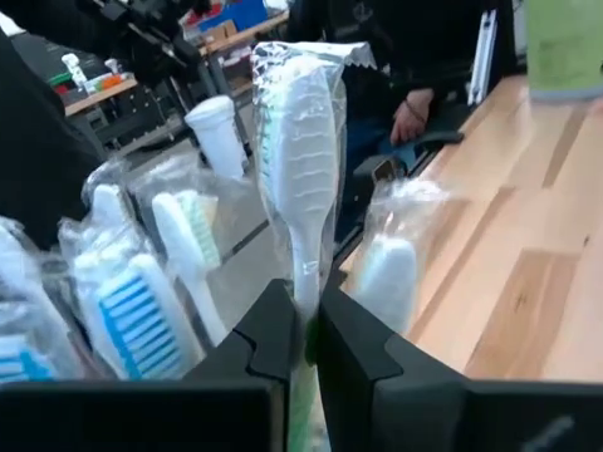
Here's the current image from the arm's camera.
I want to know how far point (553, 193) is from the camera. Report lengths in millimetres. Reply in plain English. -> Approximately 402 mm.
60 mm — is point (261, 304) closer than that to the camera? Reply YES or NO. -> NO
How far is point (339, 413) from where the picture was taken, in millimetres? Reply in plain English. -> That's 76 mm.
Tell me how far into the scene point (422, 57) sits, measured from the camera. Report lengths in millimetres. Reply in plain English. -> Approximately 843 mm.
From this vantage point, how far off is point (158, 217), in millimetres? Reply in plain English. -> It's roughly 124 mm from the lens.
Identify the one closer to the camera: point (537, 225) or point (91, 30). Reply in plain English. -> Point (537, 225) sits closer.
